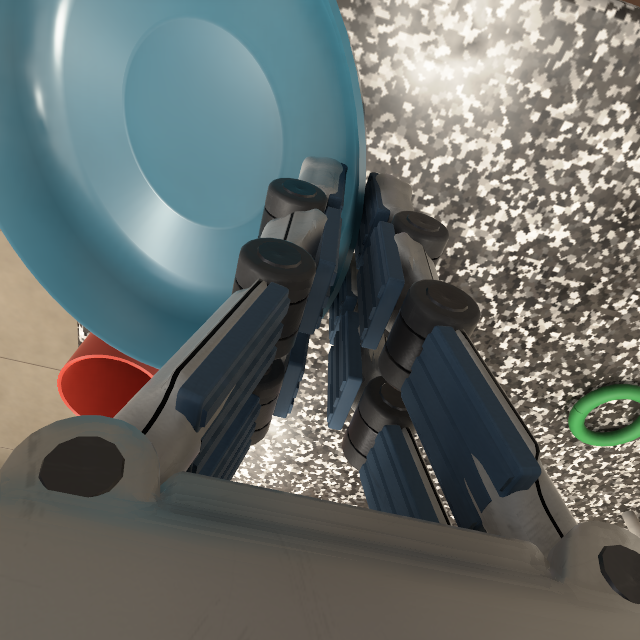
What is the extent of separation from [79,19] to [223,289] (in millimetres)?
119

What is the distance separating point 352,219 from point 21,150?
0.547 ft

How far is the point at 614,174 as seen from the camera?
0.292 m

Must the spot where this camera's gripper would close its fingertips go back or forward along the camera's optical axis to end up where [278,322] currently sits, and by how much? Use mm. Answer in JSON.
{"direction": "back", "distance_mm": 61}

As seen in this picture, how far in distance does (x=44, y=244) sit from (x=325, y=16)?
0.521 feet

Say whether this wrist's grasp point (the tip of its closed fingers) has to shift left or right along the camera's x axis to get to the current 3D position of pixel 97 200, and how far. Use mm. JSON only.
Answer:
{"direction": "left", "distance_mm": 109}

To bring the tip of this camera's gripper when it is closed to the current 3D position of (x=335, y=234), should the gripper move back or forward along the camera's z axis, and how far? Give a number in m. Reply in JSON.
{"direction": "back", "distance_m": 0.038}

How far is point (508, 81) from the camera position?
0.872 ft

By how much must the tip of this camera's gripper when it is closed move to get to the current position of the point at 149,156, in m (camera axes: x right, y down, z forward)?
(-0.080, -0.055, 0.070)

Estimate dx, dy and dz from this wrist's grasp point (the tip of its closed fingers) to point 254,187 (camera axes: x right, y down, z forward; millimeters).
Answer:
(-31, -37, 53)

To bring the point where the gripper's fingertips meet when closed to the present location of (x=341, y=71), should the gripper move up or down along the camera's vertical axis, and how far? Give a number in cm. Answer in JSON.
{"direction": "up", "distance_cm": 5.9}

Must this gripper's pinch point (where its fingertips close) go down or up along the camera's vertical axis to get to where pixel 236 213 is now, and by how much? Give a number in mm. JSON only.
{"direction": "up", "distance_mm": 28}

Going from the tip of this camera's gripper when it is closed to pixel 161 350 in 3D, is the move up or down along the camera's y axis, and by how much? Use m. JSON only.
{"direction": "down", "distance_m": 0.030}

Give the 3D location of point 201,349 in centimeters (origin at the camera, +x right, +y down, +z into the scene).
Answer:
(-1.7, 0.4, 7.0)

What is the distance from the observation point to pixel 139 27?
191 mm

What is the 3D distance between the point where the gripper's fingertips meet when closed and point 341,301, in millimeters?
12

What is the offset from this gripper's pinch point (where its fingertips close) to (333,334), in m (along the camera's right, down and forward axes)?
(-0.001, 0.021, 0.004)

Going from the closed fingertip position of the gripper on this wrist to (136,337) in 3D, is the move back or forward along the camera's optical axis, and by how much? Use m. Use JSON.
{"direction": "forward", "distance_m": 0.072}

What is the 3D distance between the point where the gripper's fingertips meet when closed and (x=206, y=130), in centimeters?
9.3

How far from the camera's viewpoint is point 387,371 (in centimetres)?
10.4
